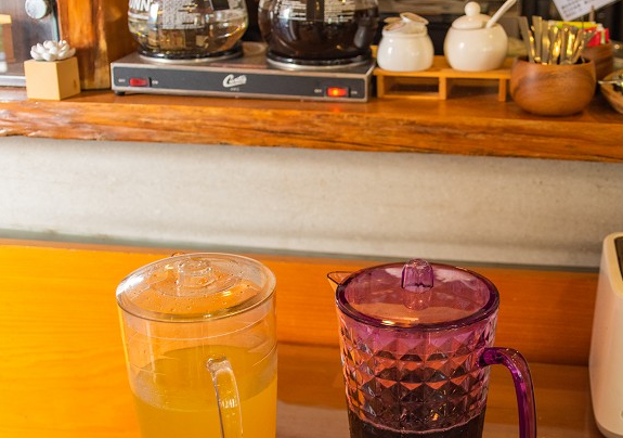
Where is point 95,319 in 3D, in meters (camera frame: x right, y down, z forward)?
(-0.35, 0.16, 1.54)

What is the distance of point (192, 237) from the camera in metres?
1.57

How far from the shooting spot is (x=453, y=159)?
141cm

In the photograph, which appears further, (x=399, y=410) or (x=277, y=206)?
(x=277, y=206)

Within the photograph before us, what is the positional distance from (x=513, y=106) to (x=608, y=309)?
0.36m

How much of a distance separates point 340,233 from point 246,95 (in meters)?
0.27

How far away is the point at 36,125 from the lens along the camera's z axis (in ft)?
4.68

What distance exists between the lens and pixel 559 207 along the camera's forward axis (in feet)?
4.58

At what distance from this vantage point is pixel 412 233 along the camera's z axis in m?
1.47

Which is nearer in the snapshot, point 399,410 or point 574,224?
point 399,410

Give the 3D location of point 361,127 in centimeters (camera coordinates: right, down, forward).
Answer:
(7, -13, 131)

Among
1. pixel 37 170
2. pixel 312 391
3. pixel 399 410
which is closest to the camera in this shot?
pixel 399 410

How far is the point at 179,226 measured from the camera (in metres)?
1.56

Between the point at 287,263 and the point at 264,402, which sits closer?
the point at 264,402

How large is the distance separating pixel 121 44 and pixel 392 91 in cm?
45

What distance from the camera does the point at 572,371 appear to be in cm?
135

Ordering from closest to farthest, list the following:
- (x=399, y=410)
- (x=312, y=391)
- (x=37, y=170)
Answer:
(x=399, y=410) → (x=312, y=391) → (x=37, y=170)

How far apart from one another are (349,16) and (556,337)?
0.58 meters

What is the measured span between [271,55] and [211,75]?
0.33 ft

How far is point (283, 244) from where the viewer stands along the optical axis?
153 cm

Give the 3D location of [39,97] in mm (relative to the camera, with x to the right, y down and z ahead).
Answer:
(-408, -184, 1433)

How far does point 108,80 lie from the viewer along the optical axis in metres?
1.49

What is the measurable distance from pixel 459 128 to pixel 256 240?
16.9 inches
